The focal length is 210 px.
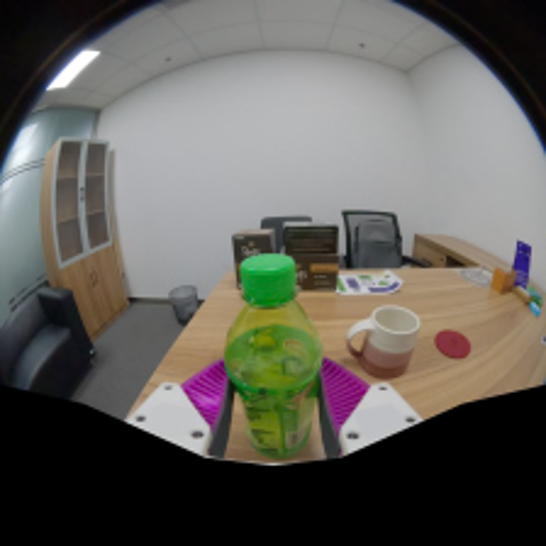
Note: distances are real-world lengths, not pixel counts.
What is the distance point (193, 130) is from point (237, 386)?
198.3 cm

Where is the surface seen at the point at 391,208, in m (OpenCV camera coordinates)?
(0.984, -0.534, 1.544)

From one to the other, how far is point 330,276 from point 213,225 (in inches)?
56.30

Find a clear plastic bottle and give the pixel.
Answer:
(274,366)

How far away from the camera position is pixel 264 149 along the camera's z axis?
148.5 cm

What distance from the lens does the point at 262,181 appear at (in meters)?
1.57

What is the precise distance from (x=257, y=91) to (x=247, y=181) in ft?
2.82

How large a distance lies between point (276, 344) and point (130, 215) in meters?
2.28

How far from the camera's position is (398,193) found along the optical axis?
1493 mm

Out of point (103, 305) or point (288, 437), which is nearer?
point (288, 437)

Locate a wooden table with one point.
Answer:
(464, 318)

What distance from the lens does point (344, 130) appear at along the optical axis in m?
1.37

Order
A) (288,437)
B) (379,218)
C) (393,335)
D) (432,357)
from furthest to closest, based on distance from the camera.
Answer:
(379,218)
(432,357)
(393,335)
(288,437)

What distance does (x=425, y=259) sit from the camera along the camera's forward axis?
1.19 m

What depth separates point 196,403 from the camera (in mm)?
80

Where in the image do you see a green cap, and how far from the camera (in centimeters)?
(269, 279), 9.0 centimeters

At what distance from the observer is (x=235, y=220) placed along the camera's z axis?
1694mm

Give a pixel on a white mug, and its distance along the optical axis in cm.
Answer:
(386, 337), 23.2 cm

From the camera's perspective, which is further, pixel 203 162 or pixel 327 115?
pixel 203 162

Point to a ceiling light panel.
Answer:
[74,69]

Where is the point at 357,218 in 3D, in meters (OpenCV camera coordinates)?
(0.551, -0.358, 1.316)

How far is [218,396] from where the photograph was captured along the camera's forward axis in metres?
0.09

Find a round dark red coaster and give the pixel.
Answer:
(452,347)
